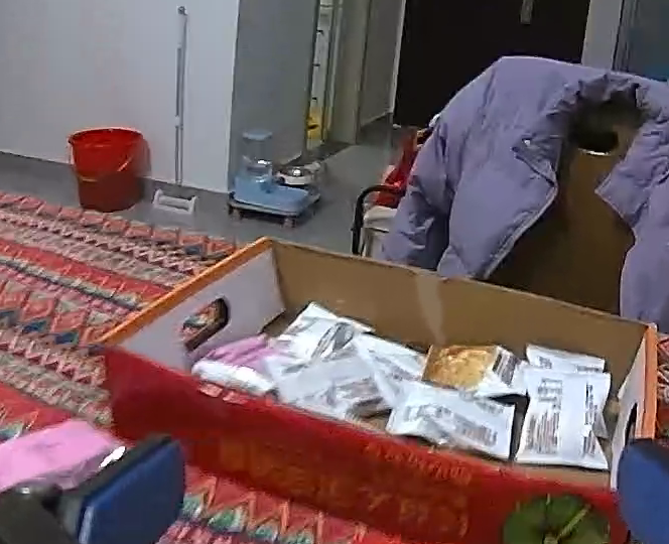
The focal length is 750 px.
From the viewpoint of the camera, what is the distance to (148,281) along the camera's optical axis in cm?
70.3

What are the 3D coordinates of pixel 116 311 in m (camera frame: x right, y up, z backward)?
(-0.192, -0.035, -0.640)

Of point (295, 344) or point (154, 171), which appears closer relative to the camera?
point (295, 344)

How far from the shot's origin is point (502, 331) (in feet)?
1.910

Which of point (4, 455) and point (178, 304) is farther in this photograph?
point (178, 304)

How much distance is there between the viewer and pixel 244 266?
1.970 feet

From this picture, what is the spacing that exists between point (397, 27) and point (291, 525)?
4.721 metres

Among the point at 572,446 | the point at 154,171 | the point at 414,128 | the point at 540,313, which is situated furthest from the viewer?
the point at 414,128

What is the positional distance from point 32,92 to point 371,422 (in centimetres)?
326.6

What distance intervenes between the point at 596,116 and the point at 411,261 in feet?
1.509

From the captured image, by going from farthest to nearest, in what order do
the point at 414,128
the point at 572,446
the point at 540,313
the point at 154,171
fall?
the point at 414,128
the point at 154,171
the point at 540,313
the point at 572,446

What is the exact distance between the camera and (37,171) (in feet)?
11.028

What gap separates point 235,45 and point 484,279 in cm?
192.1

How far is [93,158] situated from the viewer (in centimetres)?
299.6

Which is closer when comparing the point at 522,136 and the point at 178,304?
the point at 178,304

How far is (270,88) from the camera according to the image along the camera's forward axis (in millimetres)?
3261

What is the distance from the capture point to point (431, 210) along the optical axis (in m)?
1.418

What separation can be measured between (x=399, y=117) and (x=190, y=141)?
7.398 ft

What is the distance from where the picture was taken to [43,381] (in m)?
0.530

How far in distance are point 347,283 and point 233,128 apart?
8.184 ft

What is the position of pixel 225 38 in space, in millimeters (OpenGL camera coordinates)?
(-444, 920, -2863)

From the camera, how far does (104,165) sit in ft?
9.797

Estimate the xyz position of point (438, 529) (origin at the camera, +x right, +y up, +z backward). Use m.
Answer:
(0.056, -0.142, -0.393)
